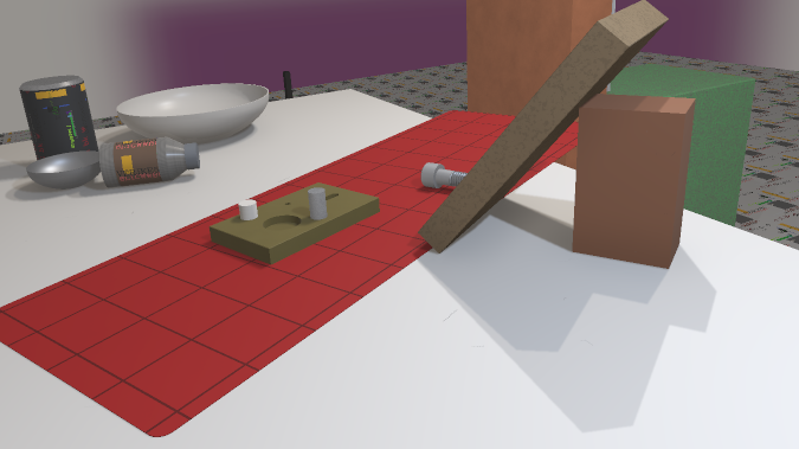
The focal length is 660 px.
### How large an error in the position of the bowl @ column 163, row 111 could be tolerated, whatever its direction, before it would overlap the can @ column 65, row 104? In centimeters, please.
4

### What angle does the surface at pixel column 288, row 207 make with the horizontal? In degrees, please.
0

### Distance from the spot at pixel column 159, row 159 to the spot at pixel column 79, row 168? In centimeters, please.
9

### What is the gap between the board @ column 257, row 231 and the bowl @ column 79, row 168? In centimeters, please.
24

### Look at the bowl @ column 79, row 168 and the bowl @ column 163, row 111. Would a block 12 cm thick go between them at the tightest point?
No

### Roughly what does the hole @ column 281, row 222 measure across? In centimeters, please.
3

